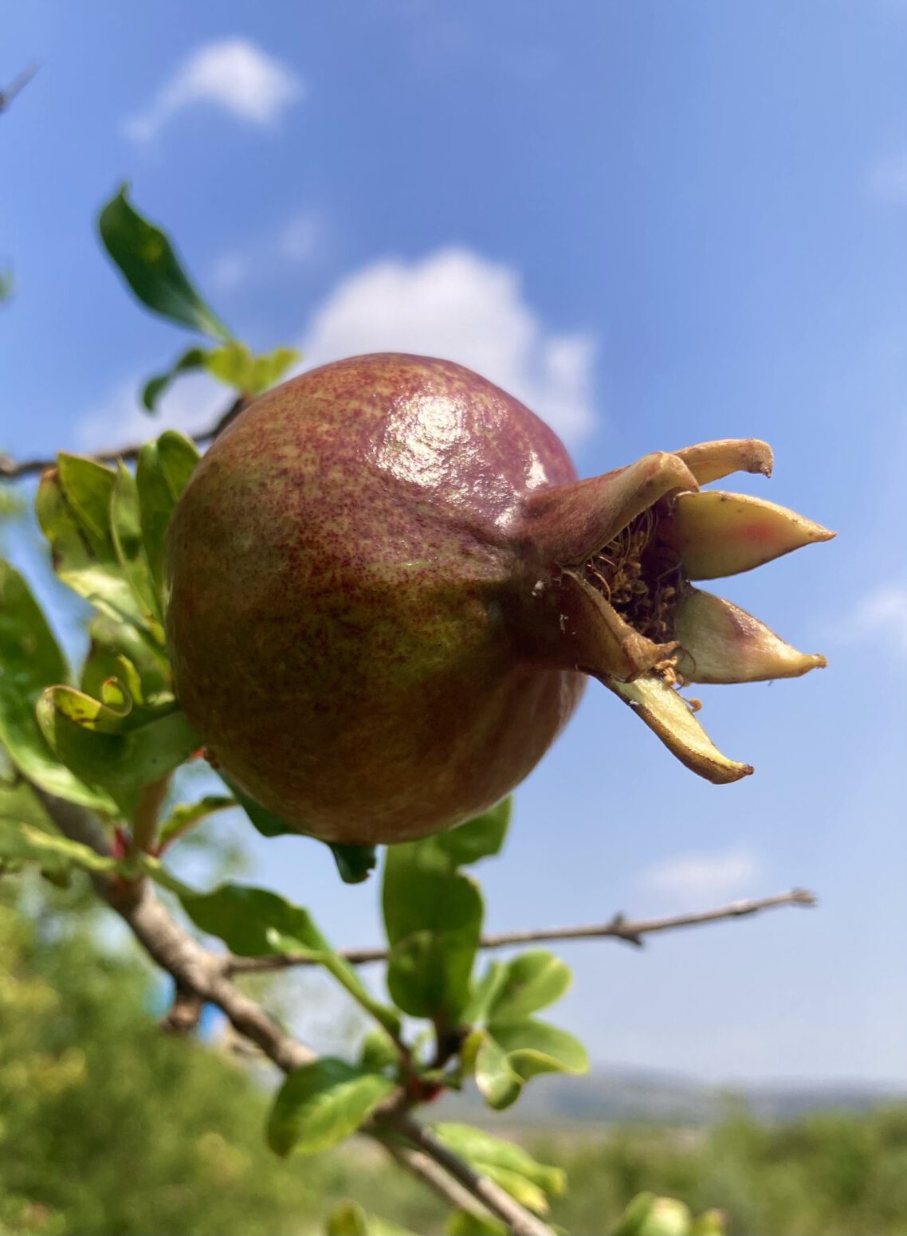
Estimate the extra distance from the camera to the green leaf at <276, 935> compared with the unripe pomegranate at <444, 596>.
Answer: 6.4 cm
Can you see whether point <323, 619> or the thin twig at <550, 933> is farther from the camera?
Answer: the thin twig at <550, 933>
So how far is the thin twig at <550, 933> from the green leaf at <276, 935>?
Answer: 6.1 cm
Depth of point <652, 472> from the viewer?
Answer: 16.8 cm
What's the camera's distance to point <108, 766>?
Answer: 21.1 cm
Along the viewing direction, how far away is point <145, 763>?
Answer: 21.3 cm
